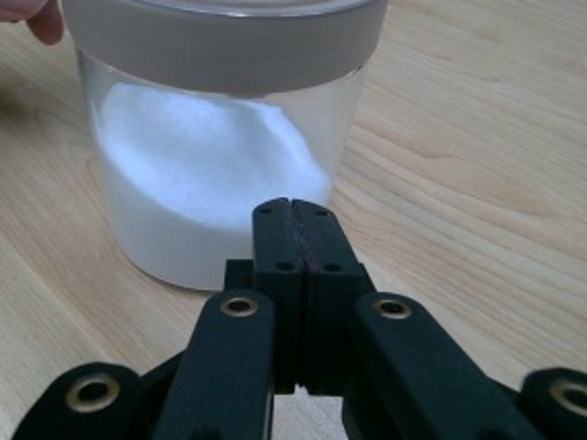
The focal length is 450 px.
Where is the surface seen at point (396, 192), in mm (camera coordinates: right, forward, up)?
(43, 196, 12)

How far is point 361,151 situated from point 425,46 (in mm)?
134

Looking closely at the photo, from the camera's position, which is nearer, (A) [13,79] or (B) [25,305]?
(B) [25,305]

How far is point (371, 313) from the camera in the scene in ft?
0.239

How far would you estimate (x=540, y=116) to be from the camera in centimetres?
26.1

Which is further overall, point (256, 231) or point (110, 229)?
point (110, 229)

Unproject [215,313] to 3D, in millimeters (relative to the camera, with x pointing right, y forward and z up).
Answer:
(-12, 70, -15)

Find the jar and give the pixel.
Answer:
[219,130]

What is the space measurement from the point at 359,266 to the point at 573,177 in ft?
0.617

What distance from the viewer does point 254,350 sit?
6.3 cm

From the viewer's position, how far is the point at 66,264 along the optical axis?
5.67 inches

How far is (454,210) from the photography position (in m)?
0.194

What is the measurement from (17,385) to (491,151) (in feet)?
0.724

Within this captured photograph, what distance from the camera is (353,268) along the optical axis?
0.081m

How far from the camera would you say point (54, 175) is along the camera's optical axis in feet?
0.561

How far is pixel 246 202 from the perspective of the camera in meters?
0.104

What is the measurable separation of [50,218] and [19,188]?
22 mm

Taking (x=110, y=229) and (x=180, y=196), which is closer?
(x=180, y=196)
